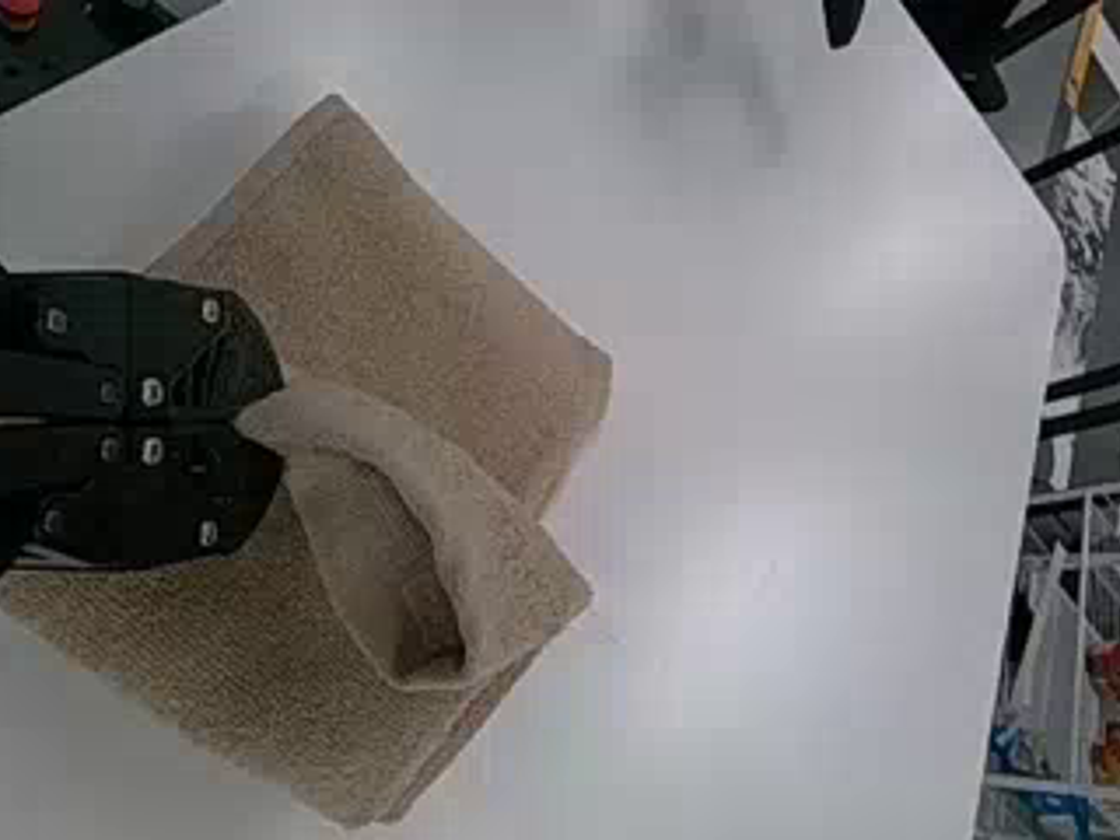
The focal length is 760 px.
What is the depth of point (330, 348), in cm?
29.1
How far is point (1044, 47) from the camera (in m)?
3.673
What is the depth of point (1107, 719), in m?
1.443
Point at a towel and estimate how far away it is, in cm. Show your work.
Pixel: (400, 260)
Endpoints: (145, 697), (509, 272)
Size in the image = √((509 - 145)² + (697 - 272)²) = 560 px
Physical size ≈ 20.8 cm
Depth = focal length · physical size / size in the image = 760 · 20.8 / 560 = 28.2 cm
